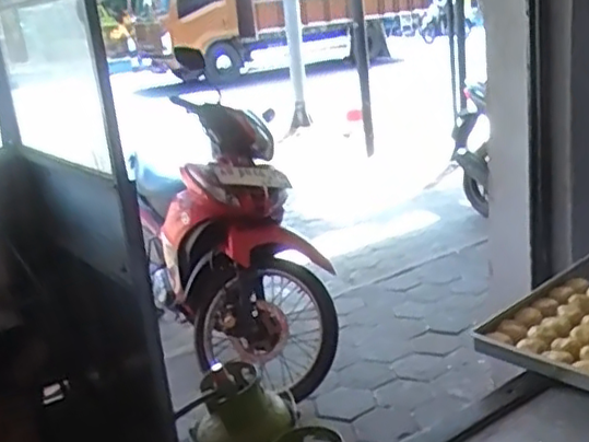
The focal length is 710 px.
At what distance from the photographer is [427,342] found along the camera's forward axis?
102.60 inches

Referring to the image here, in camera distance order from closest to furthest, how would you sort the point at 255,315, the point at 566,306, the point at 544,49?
the point at 566,306, the point at 544,49, the point at 255,315

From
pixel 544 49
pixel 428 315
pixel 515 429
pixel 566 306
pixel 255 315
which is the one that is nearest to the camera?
pixel 515 429

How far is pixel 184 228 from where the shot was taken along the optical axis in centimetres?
240.7

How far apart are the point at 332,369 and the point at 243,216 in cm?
62.4

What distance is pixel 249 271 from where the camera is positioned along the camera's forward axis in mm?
2379

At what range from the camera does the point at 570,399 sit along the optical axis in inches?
32.05

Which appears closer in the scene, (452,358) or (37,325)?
(37,325)

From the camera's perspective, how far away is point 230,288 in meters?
2.39

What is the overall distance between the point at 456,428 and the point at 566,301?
30.1cm

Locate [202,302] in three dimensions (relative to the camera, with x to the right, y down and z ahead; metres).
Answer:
(-0.333, 0.296, 2.588)

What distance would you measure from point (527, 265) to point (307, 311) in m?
0.79

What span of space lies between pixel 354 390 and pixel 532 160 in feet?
3.46

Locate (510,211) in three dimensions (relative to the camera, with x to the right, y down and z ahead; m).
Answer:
(0.611, -0.026, 1.968)

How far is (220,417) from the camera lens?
1853 mm

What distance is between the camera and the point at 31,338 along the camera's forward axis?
1.69m

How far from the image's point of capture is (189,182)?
7.766 ft

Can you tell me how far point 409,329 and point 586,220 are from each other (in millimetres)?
1099

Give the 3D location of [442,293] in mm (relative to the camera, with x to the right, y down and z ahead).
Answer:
(609, 300, 2890)

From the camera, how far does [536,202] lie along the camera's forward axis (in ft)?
5.86

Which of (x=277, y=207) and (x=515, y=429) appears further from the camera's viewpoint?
(x=277, y=207)

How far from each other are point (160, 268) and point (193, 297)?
0.752ft

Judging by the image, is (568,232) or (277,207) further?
(277,207)
